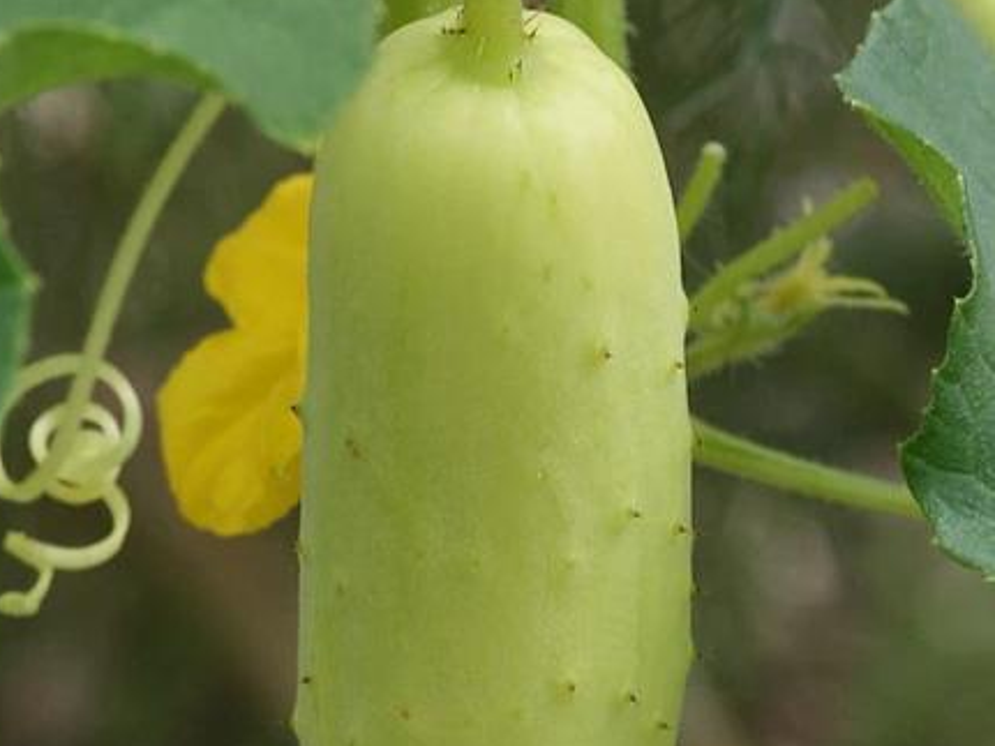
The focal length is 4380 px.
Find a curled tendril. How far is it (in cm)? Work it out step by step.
Position in the image: (68, 470)
Endpoints: (35, 613), (86, 359)
Size in the image = √((86 - 35)² + (613 - 359)²) = 259 px
True size ≈ 2.9 cm
Distance = focal length · true size / size in the image = 4380 · 2.9 / 259 = 49.0 cm
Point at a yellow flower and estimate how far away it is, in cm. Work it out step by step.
Position in the image: (243, 377)
Endpoints: (220, 534), (285, 178)
Size in the image = √((285 - 220)² + (534 - 178)²) = 362 px
True size ≈ 4.4 cm
Distance = focal length · true size / size in the image = 4380 · 4.4 / 362 = 53.2 cm
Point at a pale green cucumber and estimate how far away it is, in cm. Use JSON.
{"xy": [490, 523], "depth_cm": 43.3}
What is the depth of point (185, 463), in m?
0.53
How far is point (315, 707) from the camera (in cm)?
45.1
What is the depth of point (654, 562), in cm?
44.4
